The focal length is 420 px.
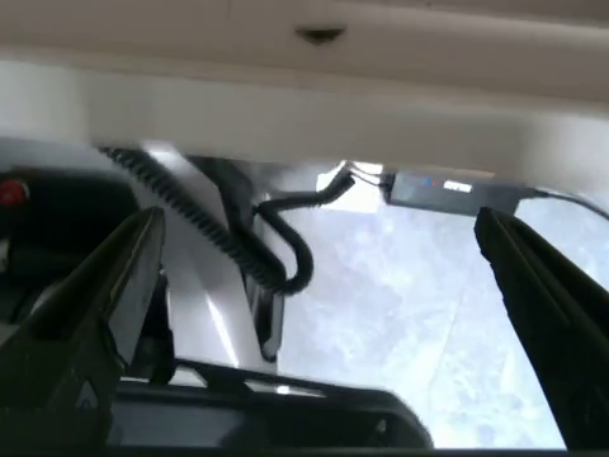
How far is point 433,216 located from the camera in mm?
710

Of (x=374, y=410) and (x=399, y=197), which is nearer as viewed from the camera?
(x=374, y=410)

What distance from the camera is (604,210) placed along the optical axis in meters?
0.713

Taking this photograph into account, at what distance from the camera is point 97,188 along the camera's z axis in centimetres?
41.3

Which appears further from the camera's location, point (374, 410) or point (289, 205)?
point (289, 205)

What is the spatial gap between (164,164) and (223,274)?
0.135 metres

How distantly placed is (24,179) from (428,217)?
57.9 cm

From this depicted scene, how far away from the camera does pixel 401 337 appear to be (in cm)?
83.8

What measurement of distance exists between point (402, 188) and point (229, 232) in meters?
0.348

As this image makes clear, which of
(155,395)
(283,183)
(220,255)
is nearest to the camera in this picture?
(155,395)

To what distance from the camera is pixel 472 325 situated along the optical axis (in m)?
0.823

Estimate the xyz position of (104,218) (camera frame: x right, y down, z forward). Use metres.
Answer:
(-0.207, -0.010, 0.421)

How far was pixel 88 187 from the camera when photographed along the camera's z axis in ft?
1.352

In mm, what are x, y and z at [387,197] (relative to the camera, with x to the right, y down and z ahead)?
(134, -51, 681)

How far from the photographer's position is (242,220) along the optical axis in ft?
1.473

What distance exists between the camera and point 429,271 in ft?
2.506

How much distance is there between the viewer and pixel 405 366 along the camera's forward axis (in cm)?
87.8

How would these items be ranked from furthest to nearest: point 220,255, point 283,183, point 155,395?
point 283,183 > point 220,255 > point 155,395

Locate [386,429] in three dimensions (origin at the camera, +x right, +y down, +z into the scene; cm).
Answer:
(5.0, 12.4, 25.6)

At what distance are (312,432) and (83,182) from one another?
326 mm

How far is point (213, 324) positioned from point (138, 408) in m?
0.217

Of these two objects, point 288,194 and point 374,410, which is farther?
point 288,194

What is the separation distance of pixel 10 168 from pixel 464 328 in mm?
783
